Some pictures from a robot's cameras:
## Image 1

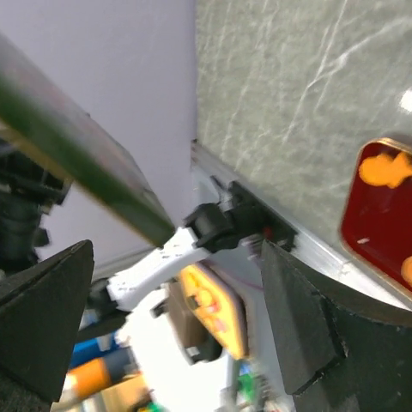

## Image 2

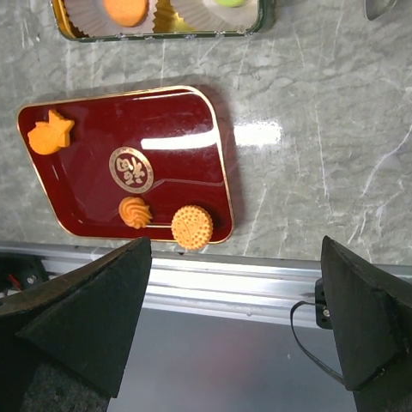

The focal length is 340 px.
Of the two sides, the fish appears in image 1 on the right.
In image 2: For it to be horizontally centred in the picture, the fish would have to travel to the right.
